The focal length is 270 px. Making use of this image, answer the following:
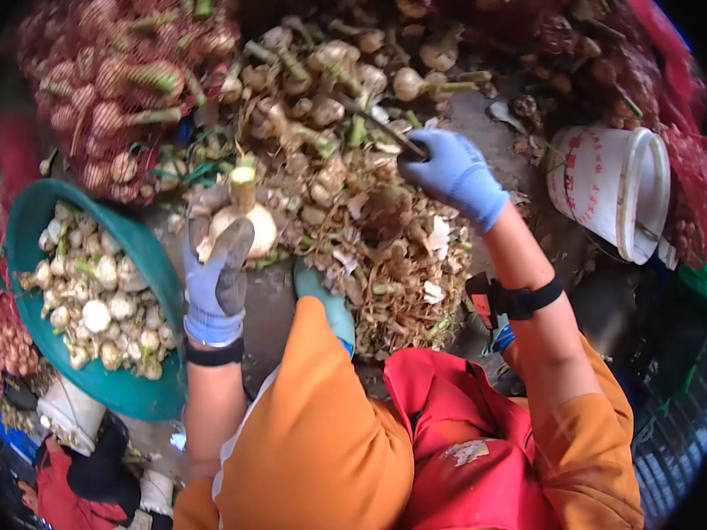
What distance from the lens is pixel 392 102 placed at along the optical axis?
0.38m

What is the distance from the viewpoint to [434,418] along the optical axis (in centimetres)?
30.9

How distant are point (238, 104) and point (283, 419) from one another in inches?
16.48

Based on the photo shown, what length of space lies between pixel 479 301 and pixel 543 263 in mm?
93

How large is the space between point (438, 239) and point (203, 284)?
13.53 inches

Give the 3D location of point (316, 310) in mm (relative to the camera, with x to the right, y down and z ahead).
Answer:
(-47, 59, 348)

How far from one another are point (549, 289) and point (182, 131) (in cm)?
49.2

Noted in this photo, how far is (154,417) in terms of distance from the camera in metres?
0.41

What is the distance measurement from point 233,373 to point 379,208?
289 mm

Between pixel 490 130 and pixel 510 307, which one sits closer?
pixel 510 307

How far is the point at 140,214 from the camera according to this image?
0.40 metres

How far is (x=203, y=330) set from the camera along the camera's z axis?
0.733 ft

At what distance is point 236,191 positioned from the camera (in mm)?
182

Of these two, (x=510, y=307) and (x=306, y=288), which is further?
(x=306, y=288)

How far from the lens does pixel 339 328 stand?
443 mm

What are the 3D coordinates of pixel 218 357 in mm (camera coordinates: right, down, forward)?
(-140, 97, 245)

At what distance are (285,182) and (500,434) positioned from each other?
1.630 feet

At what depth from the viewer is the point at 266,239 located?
23.0 centimetres

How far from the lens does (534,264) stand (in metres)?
0.24

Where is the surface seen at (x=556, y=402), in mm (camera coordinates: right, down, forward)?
(210, 138, 191)
